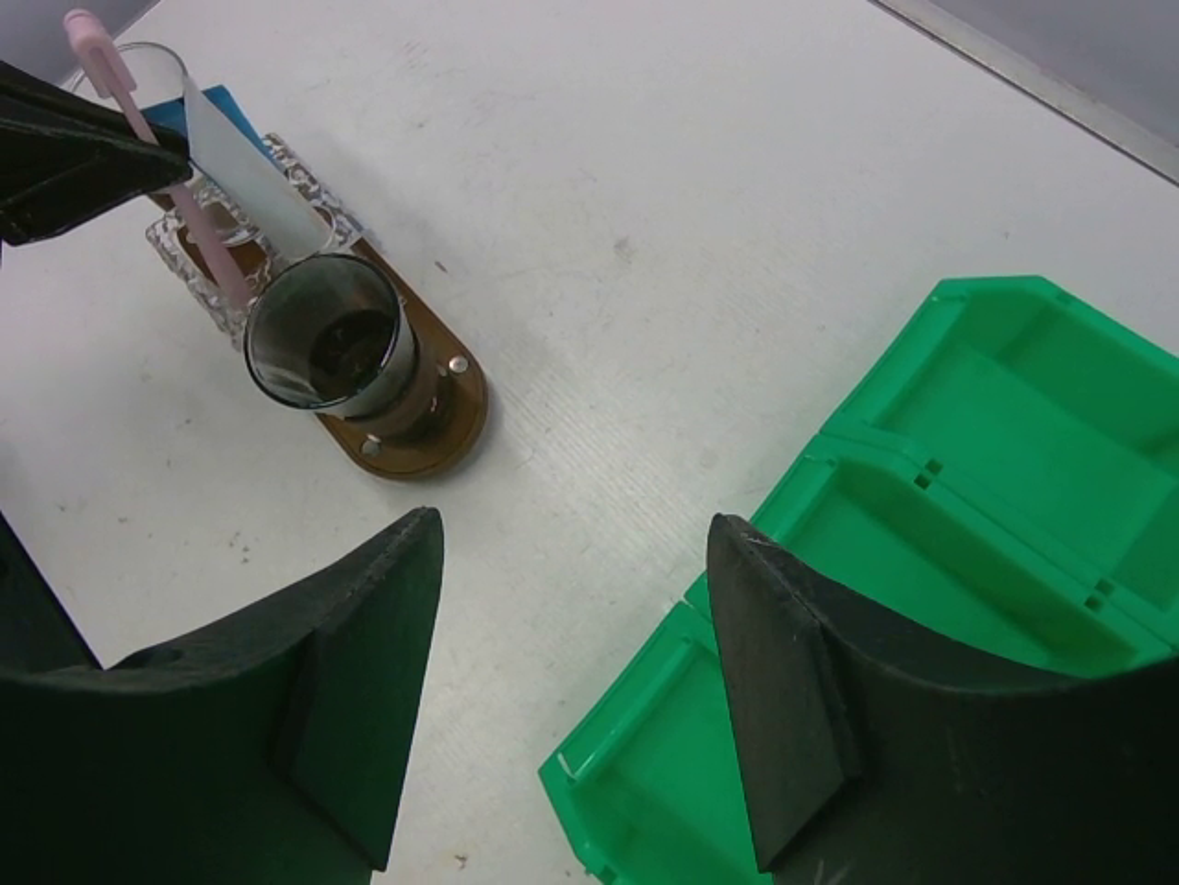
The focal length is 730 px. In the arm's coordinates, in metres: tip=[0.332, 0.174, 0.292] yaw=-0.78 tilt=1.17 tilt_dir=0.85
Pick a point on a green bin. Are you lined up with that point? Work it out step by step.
Green bin: pixel (958, 554)
Where the gripper would land if it went straight down: (650, 618)
Gap right in the picture ≈ 0.162 m
Gap up in the picture ≈ 0.028 m
Picture right, in the arm's axes = (cos(yaw), sin(yaw)) = (cos(-0.78), sin(-0.78)) = (0.711, -0.703)
Picture up, in the arm's axes = (-sin(yaw), cos(yaw)) = (0.703, 0.711)
Move = gap right × picture right + gap up × picture up = 0.162 × (0.711, -0.703) + 0.028 × (0.703, 0.711) = (0.135, -0.094) m
New position = tip + move = (0.332, 0.174) + (0.135, -0.094) = (0.467, 0.080) m
Length of the move = √(0.135² + (-0.094)²) = 0.165 m
Lined up (within 0.02 m)? 0.165 ≥ 0.02, so no
